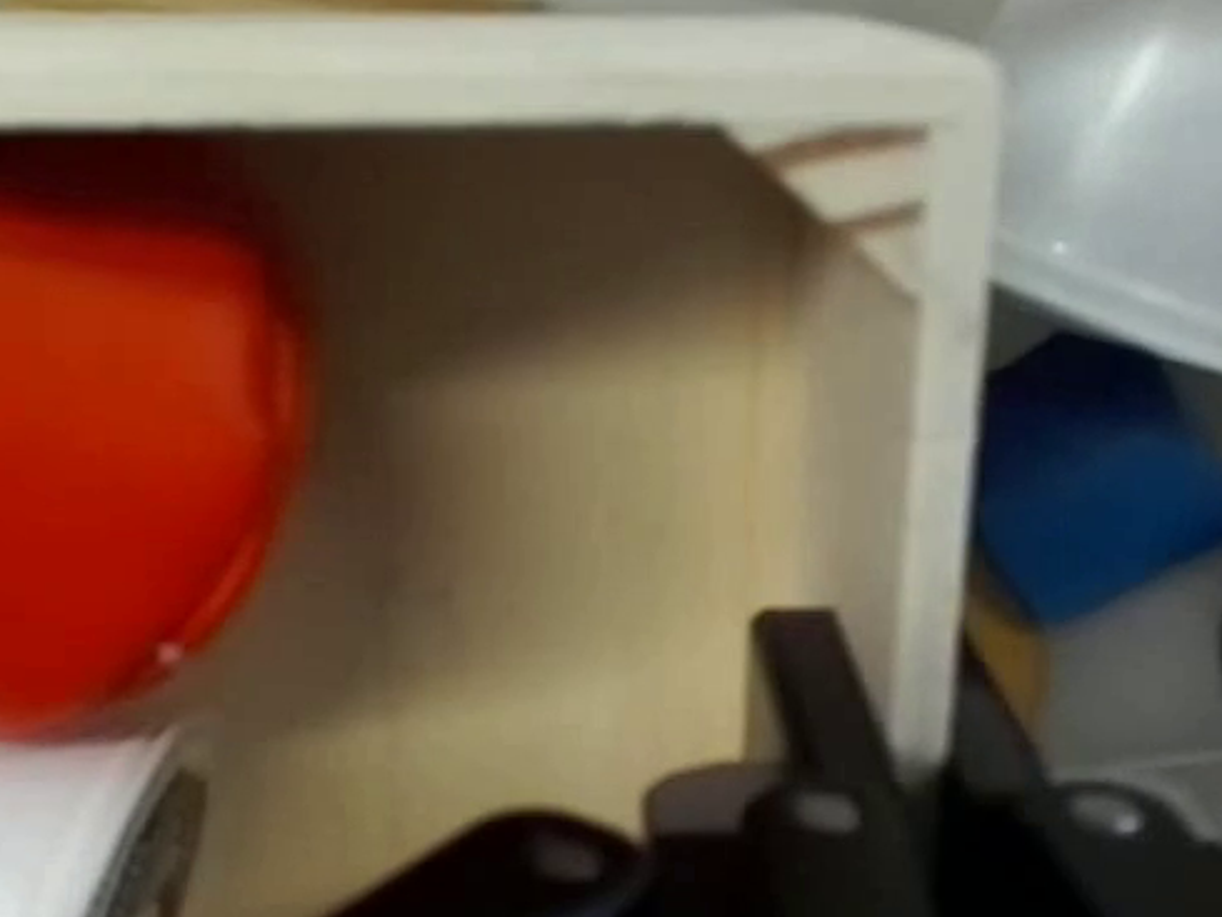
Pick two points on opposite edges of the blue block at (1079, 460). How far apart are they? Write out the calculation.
Real size ≈ 3.4 cm
Opposite edges: (1026, 354), (1142, 586)
Size in the image = sqrt((1142 - 1026)^2 + (586 - 354)^2) = 259 px
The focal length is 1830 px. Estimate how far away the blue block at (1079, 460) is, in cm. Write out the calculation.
Distance = focal length * real size / size in the image = 1830 * 3.4 / 259 = 24.0 cm
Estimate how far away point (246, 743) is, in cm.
21.7
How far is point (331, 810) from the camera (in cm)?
22.1
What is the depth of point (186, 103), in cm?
13.3
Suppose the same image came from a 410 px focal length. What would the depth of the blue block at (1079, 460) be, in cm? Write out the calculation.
Distance = focal length * real size / size in the image = 410 * 3.4 / 259 = 5.4 cm
